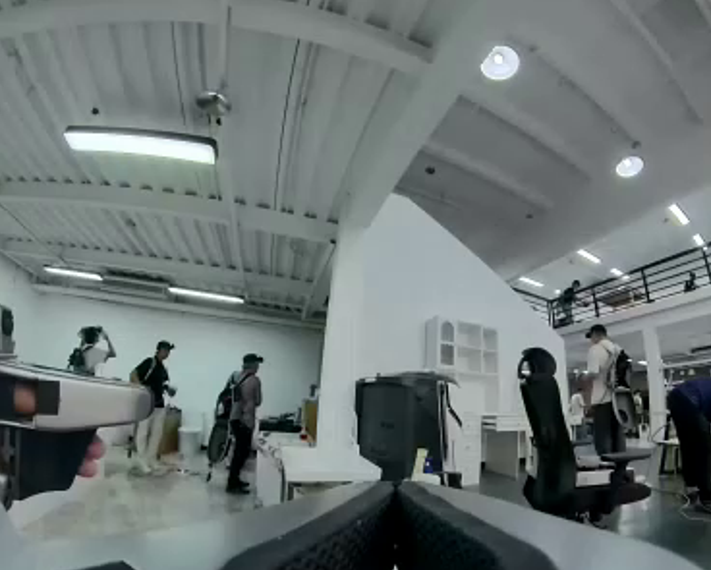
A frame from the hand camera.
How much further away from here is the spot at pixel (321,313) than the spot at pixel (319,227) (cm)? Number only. 222
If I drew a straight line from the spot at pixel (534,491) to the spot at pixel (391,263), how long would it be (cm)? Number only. 296
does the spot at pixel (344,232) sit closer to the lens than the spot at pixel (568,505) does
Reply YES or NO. NO
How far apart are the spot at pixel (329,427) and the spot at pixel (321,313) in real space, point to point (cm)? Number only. 336
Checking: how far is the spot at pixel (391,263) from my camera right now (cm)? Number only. 367
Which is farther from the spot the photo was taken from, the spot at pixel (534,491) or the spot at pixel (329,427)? spot at pixel (329,427)
